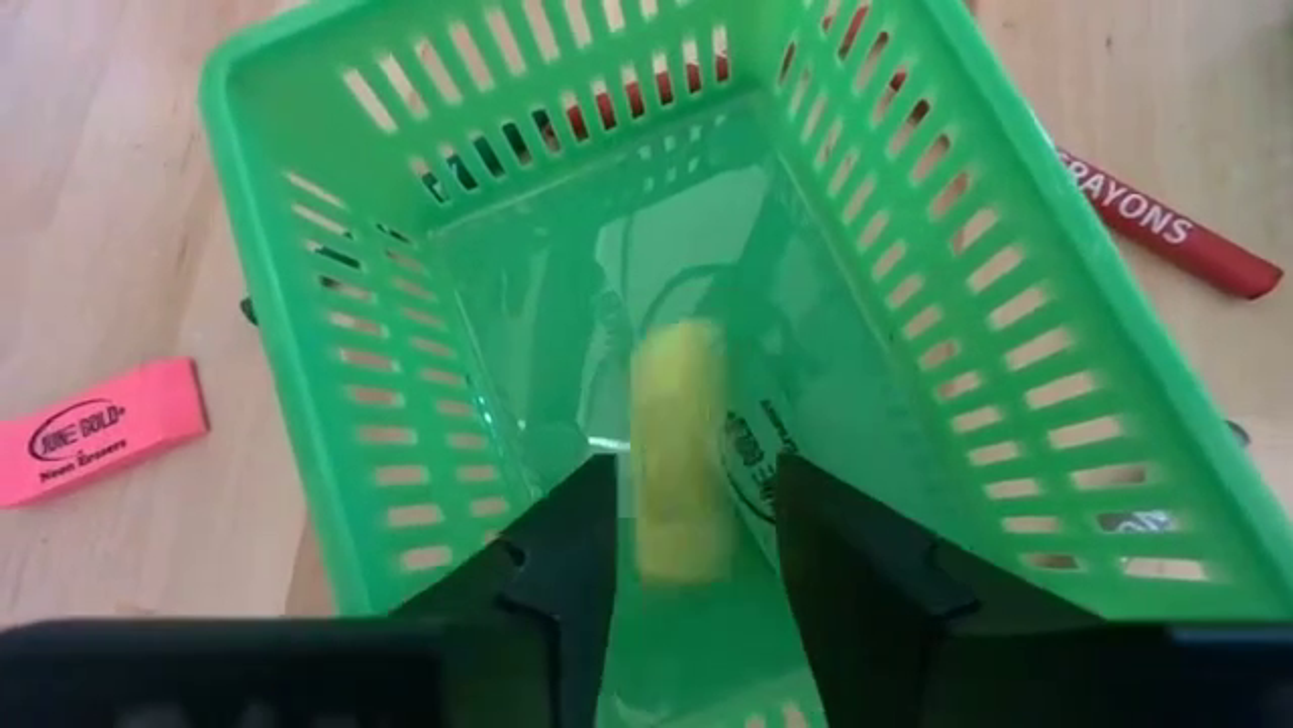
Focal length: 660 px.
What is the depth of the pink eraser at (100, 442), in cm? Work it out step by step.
Real size ≈ 2.1 cm
Edges: (81, 394), (112, 472)
Size in the image = √((112 − 81)² + (472 − 394)²) = 84 px
Distance from the camera = focal length × real size / size in the image = 660 × 2.1 / 84 = 16.5 cm
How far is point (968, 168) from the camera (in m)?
0.100
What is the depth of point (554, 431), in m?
0.145
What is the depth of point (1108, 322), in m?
0.085
